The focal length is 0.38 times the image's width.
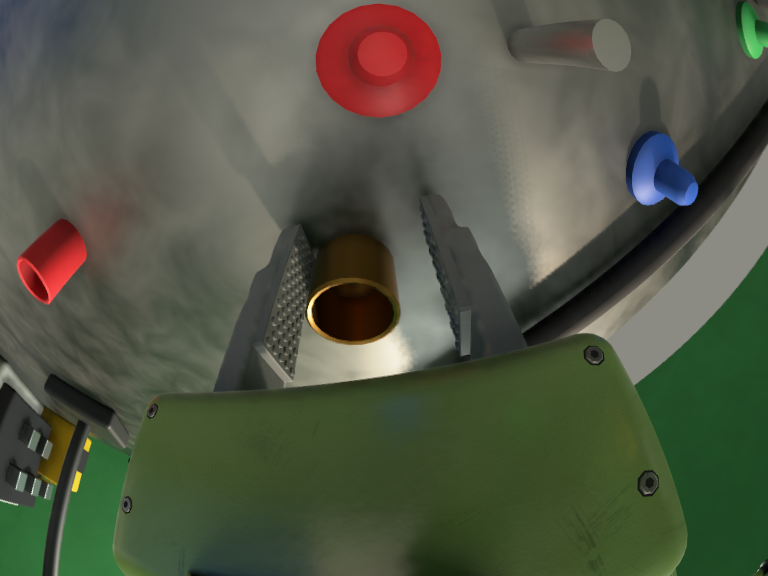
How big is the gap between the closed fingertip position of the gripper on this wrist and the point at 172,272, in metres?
0.126

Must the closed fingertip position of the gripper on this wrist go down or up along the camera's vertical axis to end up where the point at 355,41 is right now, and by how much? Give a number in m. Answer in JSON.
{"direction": "up", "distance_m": 0.038}

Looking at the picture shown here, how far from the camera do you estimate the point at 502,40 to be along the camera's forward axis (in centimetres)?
8.4

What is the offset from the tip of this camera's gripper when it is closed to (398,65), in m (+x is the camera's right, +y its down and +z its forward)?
(0.014, -0.030, -0.075)

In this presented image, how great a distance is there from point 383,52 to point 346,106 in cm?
3.8

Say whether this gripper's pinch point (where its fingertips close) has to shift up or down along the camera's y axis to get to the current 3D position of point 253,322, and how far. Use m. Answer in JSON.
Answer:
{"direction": "down", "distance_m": 0.044}

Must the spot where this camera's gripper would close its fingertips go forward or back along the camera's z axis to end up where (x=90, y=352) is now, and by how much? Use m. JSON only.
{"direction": "forward", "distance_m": 0.068}

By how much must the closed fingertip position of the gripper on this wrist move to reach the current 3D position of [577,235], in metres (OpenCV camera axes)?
(0.127, 0.001, 0.007)

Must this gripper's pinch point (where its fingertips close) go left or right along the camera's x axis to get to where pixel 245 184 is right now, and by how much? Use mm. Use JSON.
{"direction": "left", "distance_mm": 55}

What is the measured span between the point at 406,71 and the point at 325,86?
0.124 ft

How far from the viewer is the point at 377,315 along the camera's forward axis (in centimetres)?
15.3

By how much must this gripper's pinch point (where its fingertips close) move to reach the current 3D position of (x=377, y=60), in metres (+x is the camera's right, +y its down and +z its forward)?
(0.008, -0.030, -0.077)

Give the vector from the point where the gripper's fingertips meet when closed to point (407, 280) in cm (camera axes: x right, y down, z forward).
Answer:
(2.3, 2.9, 2.4)

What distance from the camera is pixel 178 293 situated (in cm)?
16.3

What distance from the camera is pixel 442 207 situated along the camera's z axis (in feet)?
0.371

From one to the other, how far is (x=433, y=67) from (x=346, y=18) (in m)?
0.037

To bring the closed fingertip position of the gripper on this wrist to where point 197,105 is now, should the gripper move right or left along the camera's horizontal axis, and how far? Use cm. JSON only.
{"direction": "left", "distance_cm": 7.2}

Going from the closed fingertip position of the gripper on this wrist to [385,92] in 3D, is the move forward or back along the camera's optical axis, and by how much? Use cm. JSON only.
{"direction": "back", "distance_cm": 5.1}

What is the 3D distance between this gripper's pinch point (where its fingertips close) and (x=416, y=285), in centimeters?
5.0

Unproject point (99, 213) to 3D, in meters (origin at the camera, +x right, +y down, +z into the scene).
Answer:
(-0.176, -0.046, 0.117)
